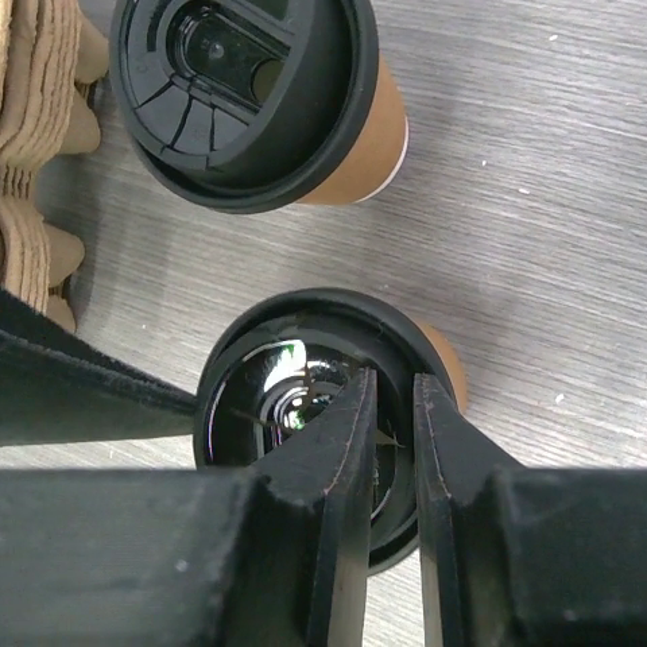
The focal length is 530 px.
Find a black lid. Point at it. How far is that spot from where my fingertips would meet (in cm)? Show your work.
Where the fingertips would meet: pixel (393, 386), depth ≈ 14.9 cm
Black lid: pixel (244, 95), depth ≈ 15.1 cm
Ahead = object depth − fingertip depth = 15.1 − 14.9 = 0.2 cm
Right of the fingertips ≈ -4.3 cm
Down from the fingertips ≈ -8.4 cm
Distance = √(ahead² + right² + down²) = √(0.2² + (-4.3)² + (-8.4)²) = 9.4 cm
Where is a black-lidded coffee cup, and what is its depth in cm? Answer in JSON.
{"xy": [295, 349], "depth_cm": 15.3}
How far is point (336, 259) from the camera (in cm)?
25.4
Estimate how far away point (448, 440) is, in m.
0.09
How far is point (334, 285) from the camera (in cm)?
25.6
